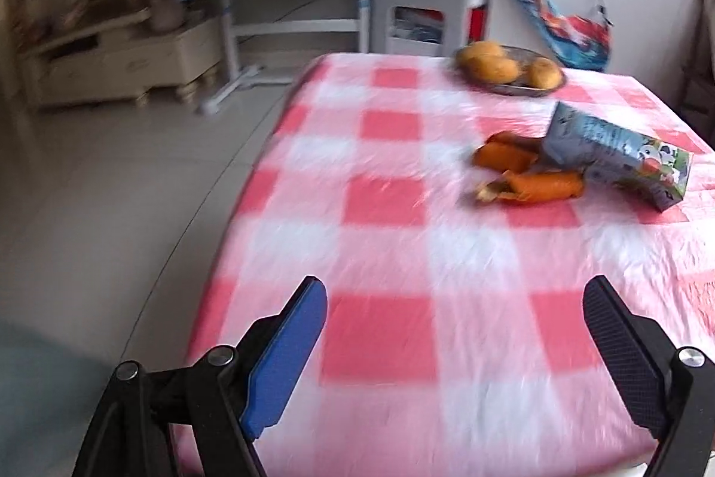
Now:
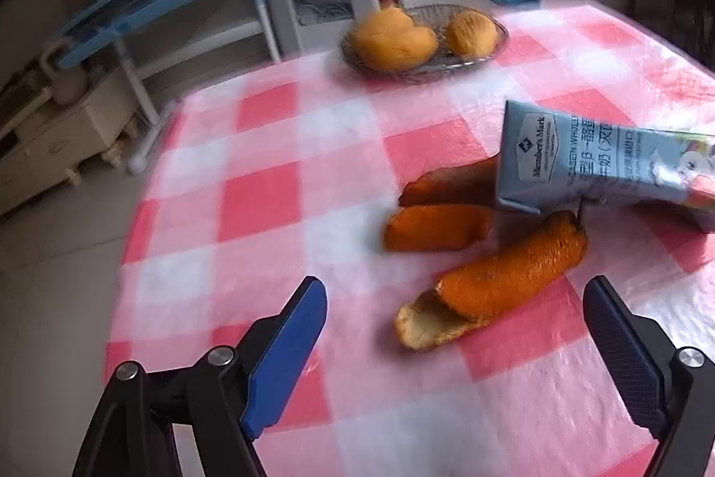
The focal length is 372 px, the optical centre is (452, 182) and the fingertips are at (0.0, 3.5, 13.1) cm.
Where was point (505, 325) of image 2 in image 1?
[531, 210]
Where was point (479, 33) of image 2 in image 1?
[548, 73]
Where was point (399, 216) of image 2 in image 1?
[486, 145]
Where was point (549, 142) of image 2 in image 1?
[574, 121]
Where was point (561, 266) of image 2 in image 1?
[568, 190]
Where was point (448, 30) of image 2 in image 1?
[527, 67]
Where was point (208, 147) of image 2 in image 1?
[349, 88]
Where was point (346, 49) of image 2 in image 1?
[458, 59]
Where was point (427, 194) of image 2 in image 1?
[502, 140]
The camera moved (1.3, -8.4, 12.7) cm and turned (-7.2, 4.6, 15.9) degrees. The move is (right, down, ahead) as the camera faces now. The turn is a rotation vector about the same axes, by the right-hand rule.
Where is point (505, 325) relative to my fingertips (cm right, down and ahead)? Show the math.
In image 1: (531, 210)
Lens distortion: small
Corrected for the turn = (531, 210) rotated by (7.2, -4.6, -15.9) degrees = (499, 145)
Disparity in y = 145 − 325 = -180 px
Pixels from centre = 145 − 182 = -37 px
Depth = (focal length × move down − pixels from centre × move ahead) / disparity = (372 × (-8.4) − (-37) × 12.7) / (-180) = (-3124.8 − (-469.9)) / (-180) = -2654.9 / (-180) = 14.7 cm
Right of the camera ≈ 2.2 cm
Down from the camera ≈ 6.0 cm
From the fingertips = (right, down, depth) − fingertips = (2.2, 6.0, 14.7) − (0.0, 3.5, 13.1) = (2.2, 2.5, 1.6) cm
Between the fingers? no
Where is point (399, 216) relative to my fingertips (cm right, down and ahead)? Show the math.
In image 1: (486, 145)
Lens distortion: small
Corrected for the turn = (486, 145) rotated by (7.2, -4.6, -15.9) degrees = (439, 94)
Disparity in y = 94 − 216 = -122 px
Pixels from centre = 94 − 182 = -88 px
Depth = (focal length × move down − pixels from centre × move ahead) / disparity = (372 × (-8.4) − (-88) × 12.7) / (-122) = (-3124.8 − (-1117.6)) / (-122) = -2007.2 / (-122) = 16.5 cm
Right of the camera = (x − centre x) × depth / focal length = (399 − 452) × 16.5 / 372 = -2.4 cm
Down from the camera = (y − centre y) × depth / focal length = (216 − 182) × 16.5 / 372 = 1.5 cm
From the fingertips = (right, down, depth) − fingertips = (-2.4, 1.5, 16.5) − (0.0, 3.5, 13.1) = (-2.4, -2.0, 3.4) cm
Between the fingers? no
